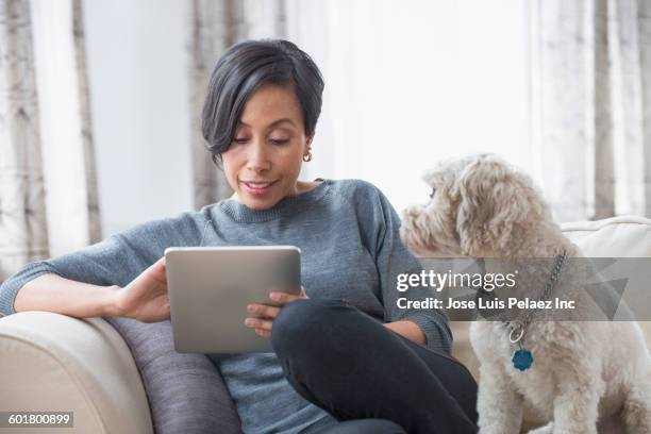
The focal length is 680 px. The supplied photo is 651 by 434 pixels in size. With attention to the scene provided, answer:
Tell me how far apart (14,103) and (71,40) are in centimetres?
32

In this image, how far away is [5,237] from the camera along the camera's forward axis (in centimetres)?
245

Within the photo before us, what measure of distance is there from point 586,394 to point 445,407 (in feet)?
0.86

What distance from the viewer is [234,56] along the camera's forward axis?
1312mm

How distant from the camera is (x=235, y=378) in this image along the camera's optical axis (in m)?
1.31

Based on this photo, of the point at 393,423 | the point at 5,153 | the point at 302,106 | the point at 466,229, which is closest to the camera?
the point at 393,423

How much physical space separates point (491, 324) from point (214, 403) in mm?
504

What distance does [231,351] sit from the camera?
1.14 metres

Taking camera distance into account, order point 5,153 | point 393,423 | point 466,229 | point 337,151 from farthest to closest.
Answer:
point 337,151 → point 5,153 → point 466,229 → point 393,423

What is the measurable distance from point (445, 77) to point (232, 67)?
1.77 meters

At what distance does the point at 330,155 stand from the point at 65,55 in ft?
3.60

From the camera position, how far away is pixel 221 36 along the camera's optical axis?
8.89 feet

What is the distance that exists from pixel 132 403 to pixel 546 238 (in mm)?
741

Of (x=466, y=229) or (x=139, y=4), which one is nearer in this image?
(x=466, y=229)

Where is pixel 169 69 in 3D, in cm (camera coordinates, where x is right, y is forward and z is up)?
(-63, 276, 60)

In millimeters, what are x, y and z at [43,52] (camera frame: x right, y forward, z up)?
(-1059, 2561, 616)

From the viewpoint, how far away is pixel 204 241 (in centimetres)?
138

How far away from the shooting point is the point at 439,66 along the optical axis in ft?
9.50

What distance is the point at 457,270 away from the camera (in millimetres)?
1243

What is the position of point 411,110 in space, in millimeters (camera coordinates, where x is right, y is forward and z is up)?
(362, 2891, 452)

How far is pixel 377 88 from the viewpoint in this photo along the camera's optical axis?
2.88m

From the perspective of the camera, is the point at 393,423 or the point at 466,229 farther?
the point at 466,229

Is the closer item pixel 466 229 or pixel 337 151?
pixel 466 229
